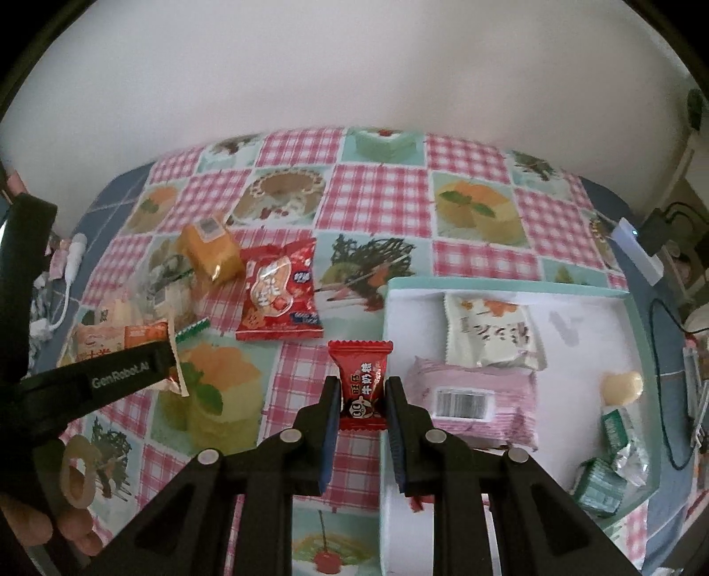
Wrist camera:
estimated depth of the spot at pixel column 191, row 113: 13.5 inches
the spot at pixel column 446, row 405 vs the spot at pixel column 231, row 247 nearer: The spot at pixel column 446, row 405
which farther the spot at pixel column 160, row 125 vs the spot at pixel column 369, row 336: The spot at pixel column 160, row 125
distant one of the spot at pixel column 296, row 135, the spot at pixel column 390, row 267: The spot at pixel column 296, row 135
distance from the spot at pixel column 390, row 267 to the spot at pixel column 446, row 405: 5.5 inches
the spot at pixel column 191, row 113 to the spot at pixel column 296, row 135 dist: 10.1 inches
